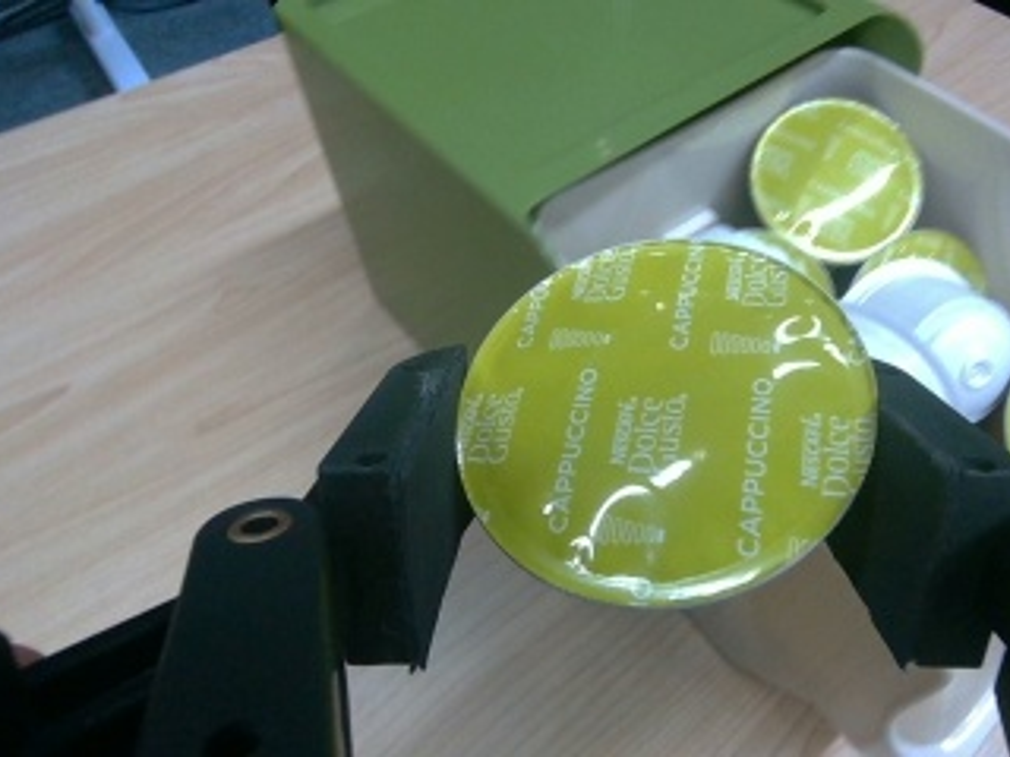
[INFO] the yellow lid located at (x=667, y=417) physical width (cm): 5.2
